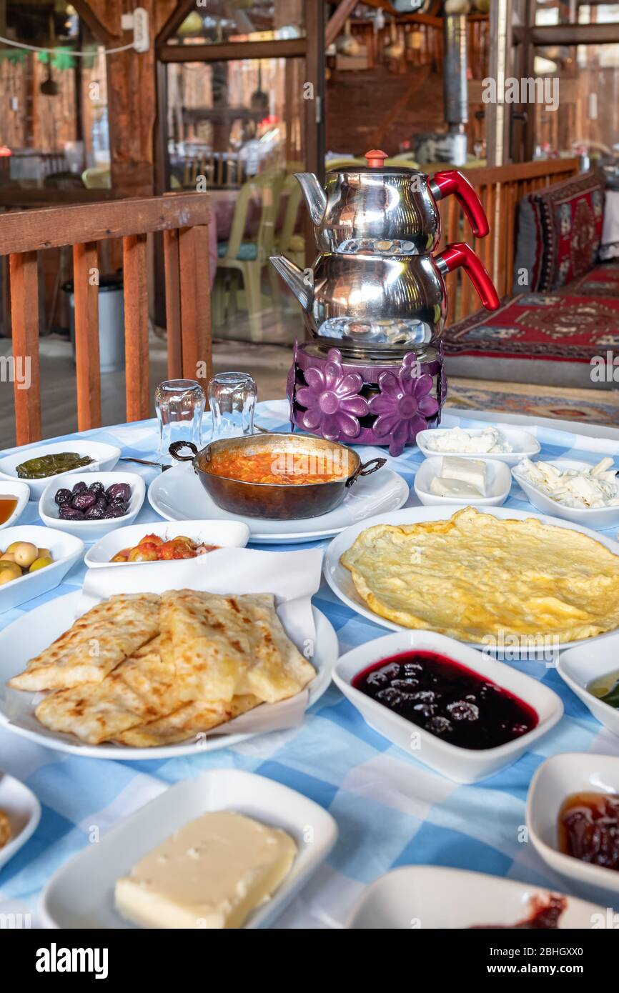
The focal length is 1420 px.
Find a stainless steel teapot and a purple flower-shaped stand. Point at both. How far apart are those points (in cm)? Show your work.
Stainless steel teapot: at (379, 297), depth ≈ 168.3 cm
Purple flower-shaped stand: at (364, 398), depth ≈ 169.4 cm
Difference across the image ≈ 12.0 cm
Depth difference = 169.4 - 168.3 = 1.1 cm
Total distance = √(difference across the image² + depth difference²) = √(12.0² + 1.1²) = 12.1 cm
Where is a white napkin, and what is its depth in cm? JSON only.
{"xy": [232, 580], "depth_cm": 130.1}
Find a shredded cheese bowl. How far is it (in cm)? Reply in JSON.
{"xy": [277, 475], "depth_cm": 153.5}
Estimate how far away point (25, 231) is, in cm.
207.7
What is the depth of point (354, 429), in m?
1.72
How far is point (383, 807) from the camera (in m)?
1.11
